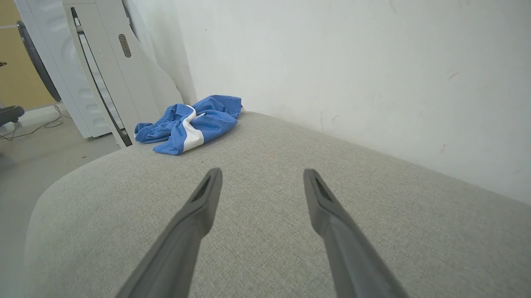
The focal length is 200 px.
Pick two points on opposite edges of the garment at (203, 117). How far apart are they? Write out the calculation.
Physical size ~ 25.1 cm
Endpoints: (145, 142), (240, 102)
Size in the image = sqrt((240 - 145)**2 + (142 - 102)**2) = 103 px
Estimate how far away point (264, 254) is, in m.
0.186
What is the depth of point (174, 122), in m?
0.462
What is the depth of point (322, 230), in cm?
8.3
